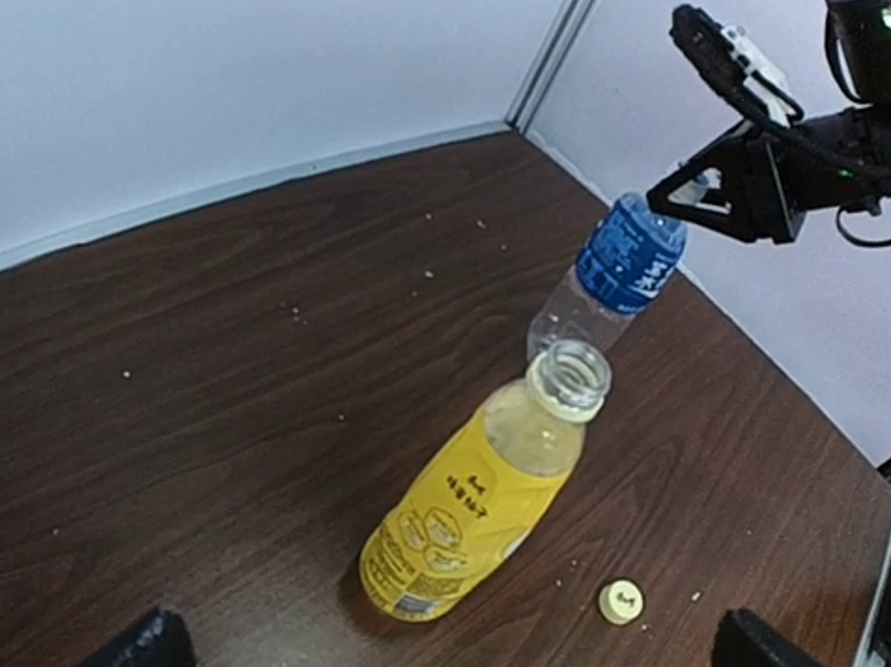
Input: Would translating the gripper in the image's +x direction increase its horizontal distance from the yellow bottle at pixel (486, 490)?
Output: No
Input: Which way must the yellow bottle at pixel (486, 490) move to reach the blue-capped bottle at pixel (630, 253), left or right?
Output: Right
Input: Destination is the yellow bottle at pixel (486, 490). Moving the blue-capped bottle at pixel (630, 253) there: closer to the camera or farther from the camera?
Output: Closer
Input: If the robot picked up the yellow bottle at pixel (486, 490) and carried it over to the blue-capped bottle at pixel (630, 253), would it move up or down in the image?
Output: Up
